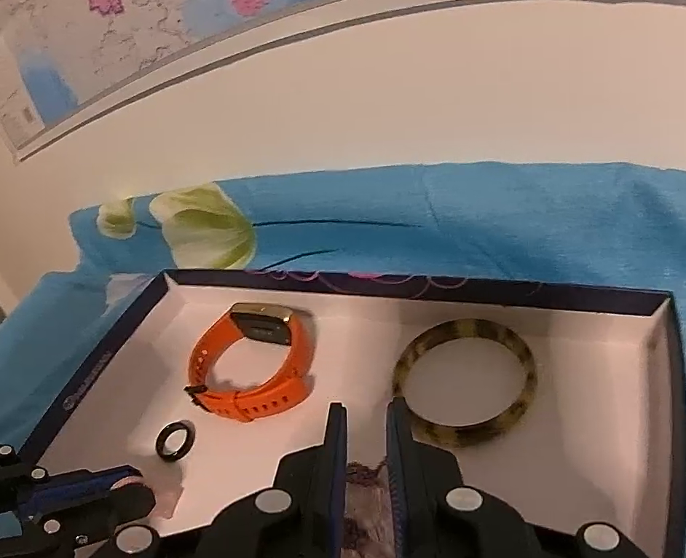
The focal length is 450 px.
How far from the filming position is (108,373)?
24.8cm

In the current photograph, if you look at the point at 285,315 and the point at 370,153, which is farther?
the point at 370,153

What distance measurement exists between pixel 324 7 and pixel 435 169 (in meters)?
0.115

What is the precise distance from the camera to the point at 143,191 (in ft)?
1.351

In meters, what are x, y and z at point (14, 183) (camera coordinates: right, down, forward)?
(-0.533, -0.163, 0.570)

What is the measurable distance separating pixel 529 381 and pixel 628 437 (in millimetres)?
46

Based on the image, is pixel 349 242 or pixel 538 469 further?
pixel 349 242

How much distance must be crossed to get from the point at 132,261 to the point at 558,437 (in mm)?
425

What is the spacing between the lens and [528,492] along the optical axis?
135 millimetres

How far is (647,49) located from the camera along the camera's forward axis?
0.512 feet

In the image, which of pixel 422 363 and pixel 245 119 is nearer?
pixel 422 363

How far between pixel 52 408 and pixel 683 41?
0.388 meters

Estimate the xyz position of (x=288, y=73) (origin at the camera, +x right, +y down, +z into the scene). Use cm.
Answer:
(-3.5, -13.0, 26.0)

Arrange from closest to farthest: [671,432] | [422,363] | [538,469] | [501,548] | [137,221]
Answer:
[501,548], [671,432], [538,469], [422,363], [137,221]

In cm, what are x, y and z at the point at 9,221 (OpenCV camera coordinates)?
(-66.1, -12.5, 69.9)

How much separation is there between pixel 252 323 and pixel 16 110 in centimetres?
49.1

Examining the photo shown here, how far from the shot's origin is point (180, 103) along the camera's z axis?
0.315 metres

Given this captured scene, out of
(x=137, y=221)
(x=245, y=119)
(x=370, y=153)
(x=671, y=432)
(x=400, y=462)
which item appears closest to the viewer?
(x=400, y=462)

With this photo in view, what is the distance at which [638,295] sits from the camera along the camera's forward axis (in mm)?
150

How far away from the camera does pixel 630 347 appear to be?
0.526 ft

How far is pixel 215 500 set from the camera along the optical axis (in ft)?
0.566

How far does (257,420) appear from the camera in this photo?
0.201m

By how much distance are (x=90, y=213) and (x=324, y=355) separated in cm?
39.6
